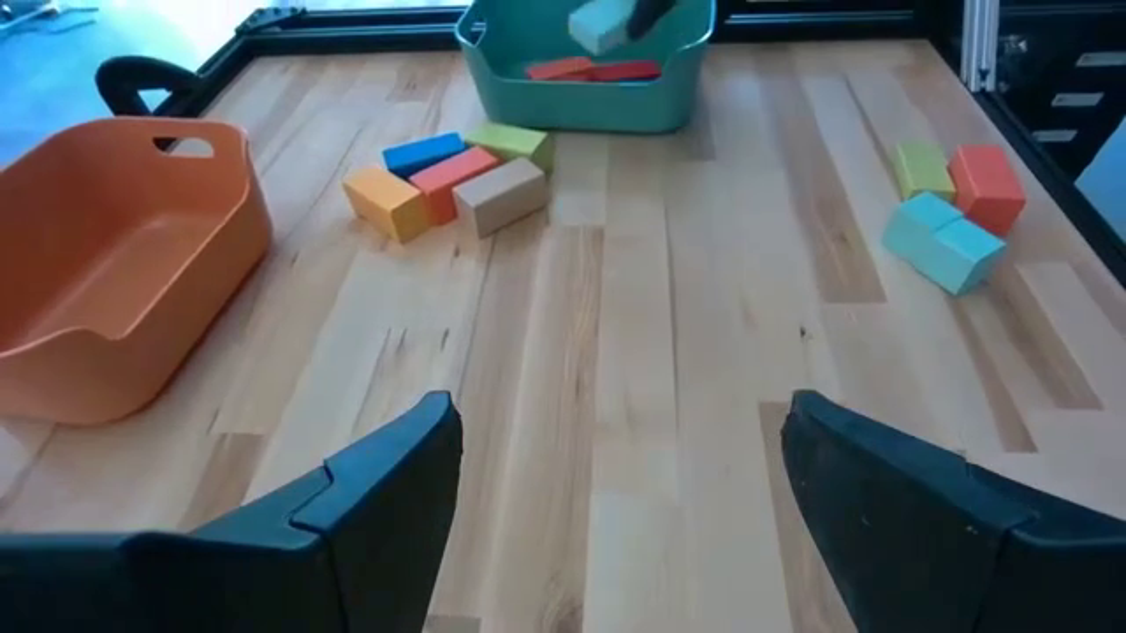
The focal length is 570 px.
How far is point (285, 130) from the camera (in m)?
0.531
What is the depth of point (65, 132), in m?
0.387
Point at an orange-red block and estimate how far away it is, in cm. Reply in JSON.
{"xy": [987, 183], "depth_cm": 37.5}
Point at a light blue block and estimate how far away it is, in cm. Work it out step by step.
Location: (924, 213)
Opposite edges: (901, 204), (931, 239)
Apparent span = sqrt((931 - 901)^2 + (239 - 204)^2) = 46 px
Actual span ≈ 2.9 cm
Depth = focal length * actual span / apparent span = 570 * 2.9 / 46 = 35.9 cm
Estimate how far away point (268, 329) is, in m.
0.366
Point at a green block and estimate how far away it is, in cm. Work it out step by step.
Location: (511, 141)
Opposite edges: (476, 130), (553, 154)
Apparent span = sqrt((553 - 476)^2 + (154 - 130)^2) = 81 px
Actual span ≈ 6.6 cm
Depth = focal length * actual span / apparent span = 570 * 6.6 / 81 = 46.4 cm
